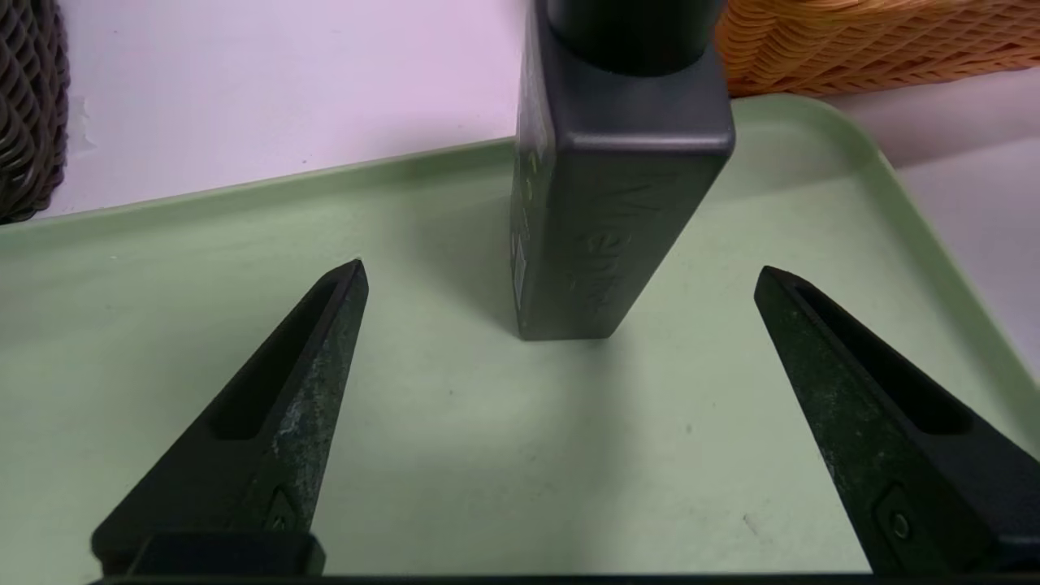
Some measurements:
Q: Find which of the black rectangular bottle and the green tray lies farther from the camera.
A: green tray
